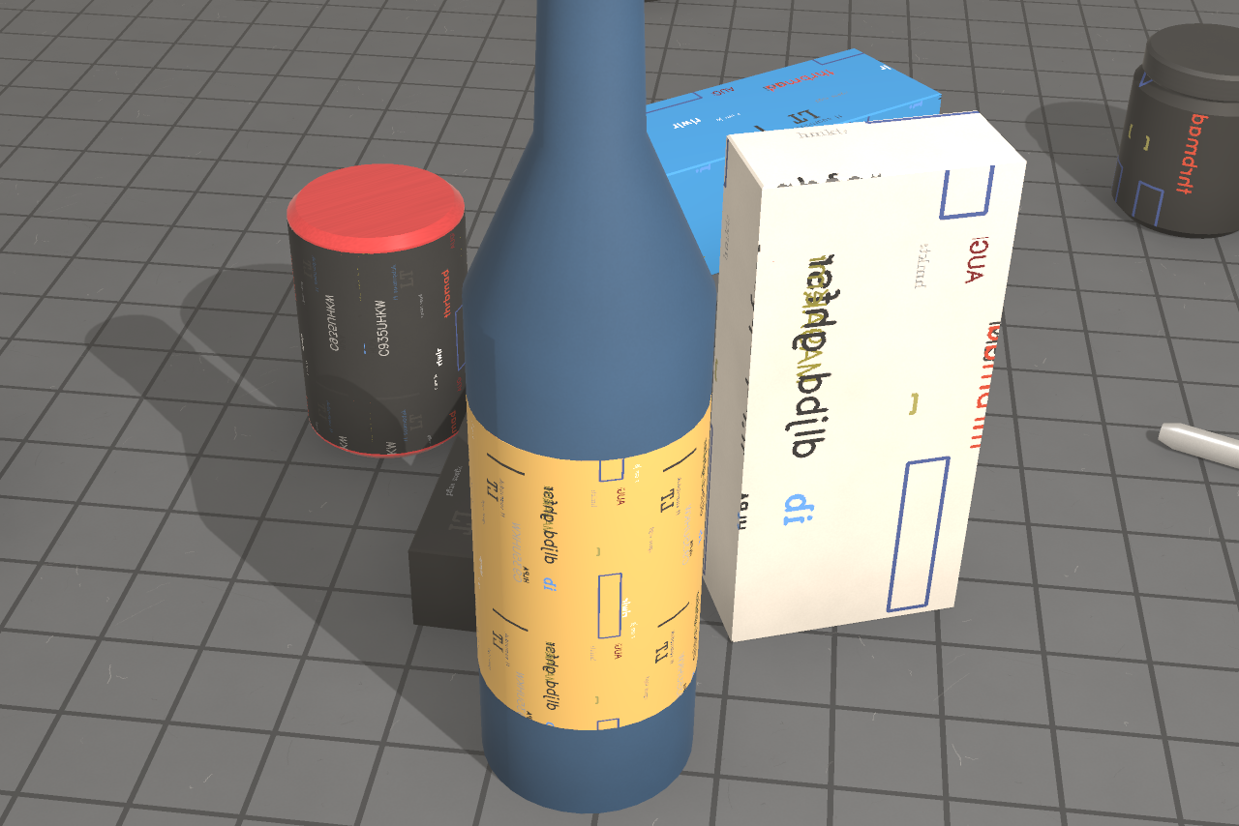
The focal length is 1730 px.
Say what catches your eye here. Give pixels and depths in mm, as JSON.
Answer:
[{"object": "box", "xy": [853, 366], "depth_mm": 600}]

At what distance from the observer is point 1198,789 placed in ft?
1.982

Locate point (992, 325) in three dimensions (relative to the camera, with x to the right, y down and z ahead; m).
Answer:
(0.131, -0.031, 0.605)

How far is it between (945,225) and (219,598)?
0.316 m

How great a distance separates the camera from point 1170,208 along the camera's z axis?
3.016ft

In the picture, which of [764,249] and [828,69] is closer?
[764,249]

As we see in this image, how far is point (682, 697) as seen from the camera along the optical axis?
1.920 feet

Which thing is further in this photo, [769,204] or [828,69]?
[828,69]

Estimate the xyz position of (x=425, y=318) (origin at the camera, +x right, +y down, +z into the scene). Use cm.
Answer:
(-8.1, -3.9, 72.0)

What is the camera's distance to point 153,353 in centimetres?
82.4

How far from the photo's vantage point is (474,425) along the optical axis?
525 millimetres

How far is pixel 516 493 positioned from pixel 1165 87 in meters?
0.526

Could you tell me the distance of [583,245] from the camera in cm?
47.9

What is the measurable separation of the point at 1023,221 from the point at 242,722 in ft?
1.724

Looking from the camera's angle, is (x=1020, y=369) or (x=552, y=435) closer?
(x=552, y=435)

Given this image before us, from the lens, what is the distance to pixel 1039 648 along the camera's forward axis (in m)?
0.663

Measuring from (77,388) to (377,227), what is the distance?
0.192m

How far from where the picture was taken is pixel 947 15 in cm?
118.5
